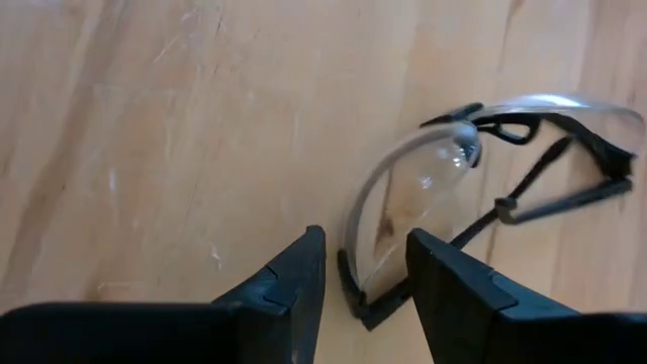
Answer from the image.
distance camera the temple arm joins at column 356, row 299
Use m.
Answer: Close to 0.135 m.
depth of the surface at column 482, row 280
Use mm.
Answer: Approximately 68 mm.
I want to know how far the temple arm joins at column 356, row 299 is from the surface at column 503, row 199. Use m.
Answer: Best guess: 0.083 m.
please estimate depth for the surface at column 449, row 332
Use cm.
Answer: About 7.2 cm.
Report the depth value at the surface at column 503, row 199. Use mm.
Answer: Looks like 151 mm.
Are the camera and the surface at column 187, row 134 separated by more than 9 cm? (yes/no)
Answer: Yes
